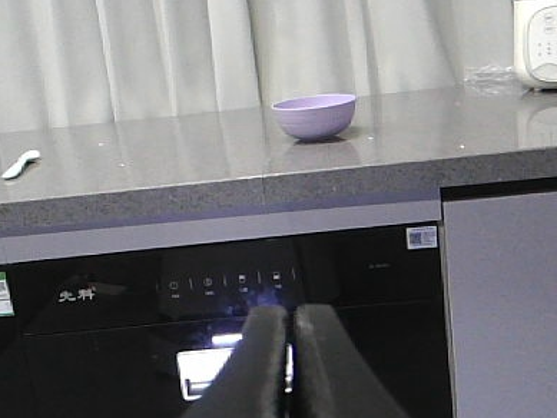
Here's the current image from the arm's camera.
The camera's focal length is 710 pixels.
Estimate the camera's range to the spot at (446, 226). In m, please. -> ~0.932m
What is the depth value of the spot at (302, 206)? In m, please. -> ~0.932m
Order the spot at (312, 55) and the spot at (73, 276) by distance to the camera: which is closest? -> the spot at (73, 276)
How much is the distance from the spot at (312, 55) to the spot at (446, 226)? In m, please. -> ~0.684m
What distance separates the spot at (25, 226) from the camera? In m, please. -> ~0.954m
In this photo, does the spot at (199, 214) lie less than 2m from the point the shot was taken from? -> yes
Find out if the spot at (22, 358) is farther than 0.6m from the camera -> yes
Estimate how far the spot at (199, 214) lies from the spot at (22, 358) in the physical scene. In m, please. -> ~0.339m
